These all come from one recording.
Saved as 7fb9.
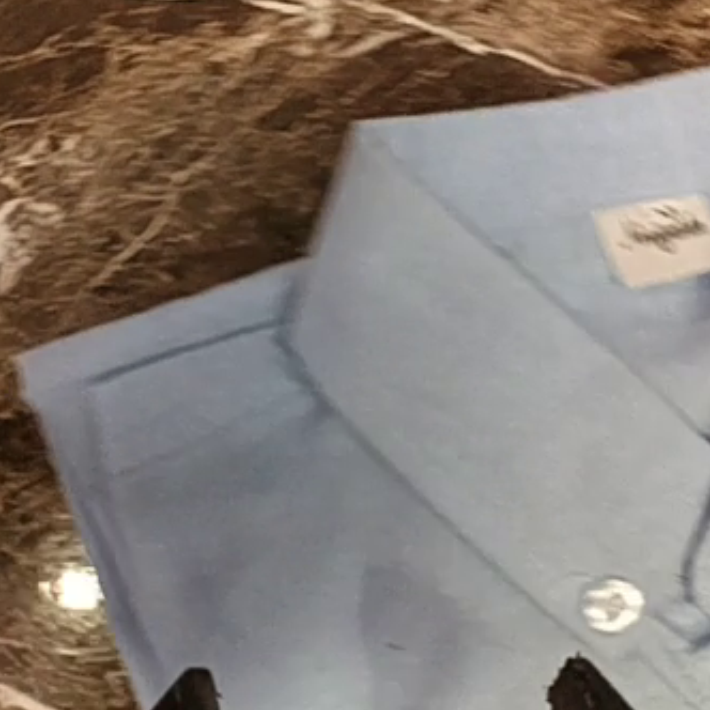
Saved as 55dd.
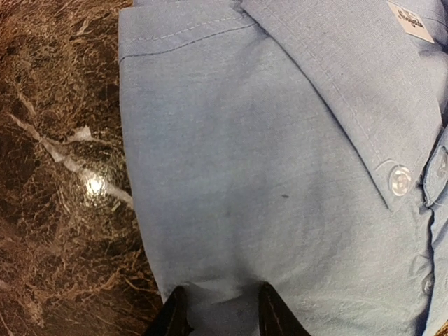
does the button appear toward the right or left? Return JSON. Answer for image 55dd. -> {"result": "right"}
